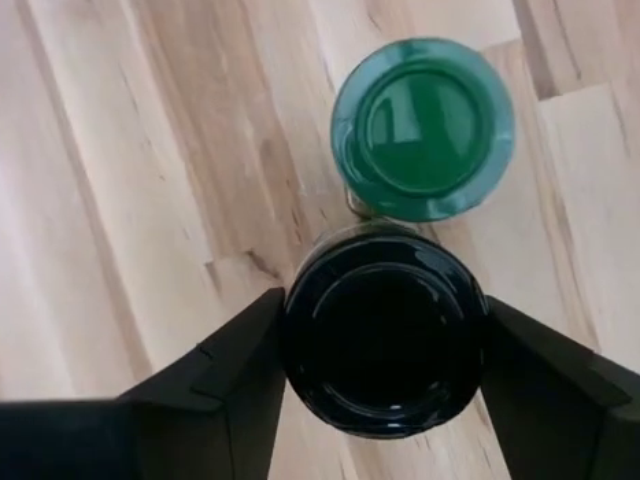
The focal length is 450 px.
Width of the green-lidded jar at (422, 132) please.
Roughly 4.4 cm
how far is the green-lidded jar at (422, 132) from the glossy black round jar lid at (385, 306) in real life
Roughly 4.4 cm
